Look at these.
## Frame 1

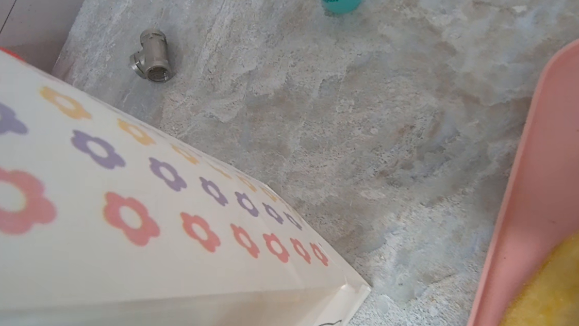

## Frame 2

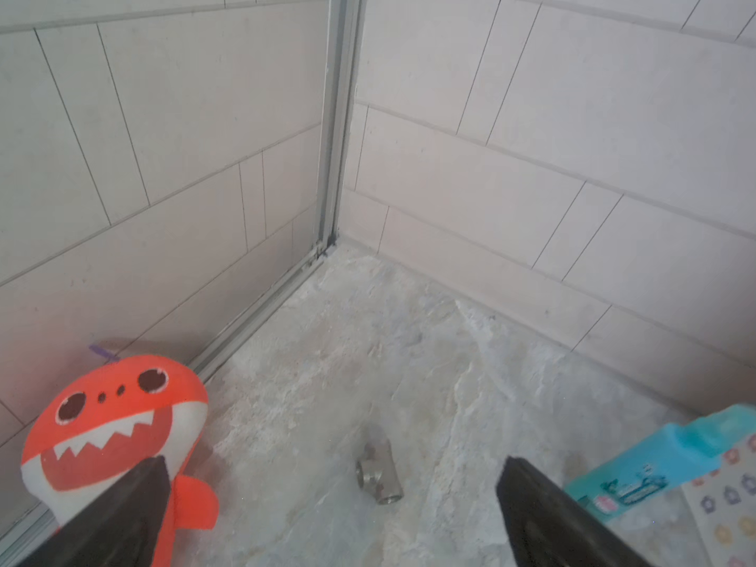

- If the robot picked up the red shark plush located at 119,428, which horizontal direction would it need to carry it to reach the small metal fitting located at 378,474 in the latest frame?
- right
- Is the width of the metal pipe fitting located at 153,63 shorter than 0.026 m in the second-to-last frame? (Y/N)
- N
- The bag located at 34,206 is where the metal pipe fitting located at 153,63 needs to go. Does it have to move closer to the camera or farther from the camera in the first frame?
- closer
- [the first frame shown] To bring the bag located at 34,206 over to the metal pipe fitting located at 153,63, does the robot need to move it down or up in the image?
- up
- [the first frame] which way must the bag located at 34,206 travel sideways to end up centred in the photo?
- right
